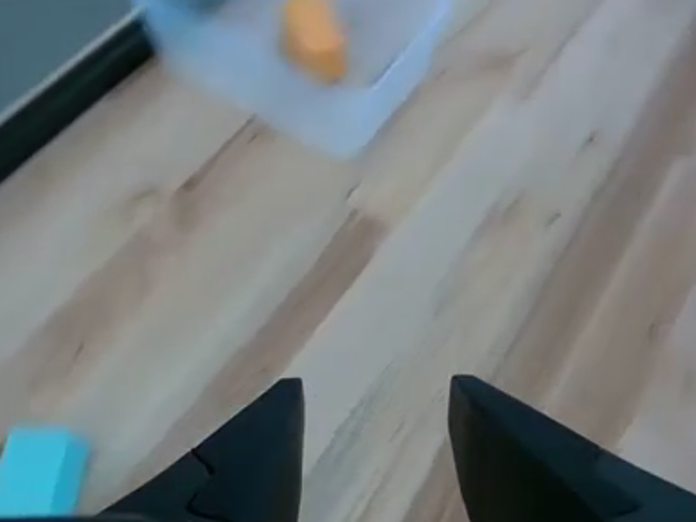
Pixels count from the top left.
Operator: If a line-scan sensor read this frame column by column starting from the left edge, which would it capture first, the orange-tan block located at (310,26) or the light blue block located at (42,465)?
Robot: The light blue block.
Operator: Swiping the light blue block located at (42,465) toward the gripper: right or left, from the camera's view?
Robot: Right.
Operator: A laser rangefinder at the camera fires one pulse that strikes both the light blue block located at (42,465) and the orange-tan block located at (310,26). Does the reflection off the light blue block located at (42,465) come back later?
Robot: No.
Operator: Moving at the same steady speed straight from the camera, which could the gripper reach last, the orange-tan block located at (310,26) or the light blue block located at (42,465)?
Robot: The orange-tan block.
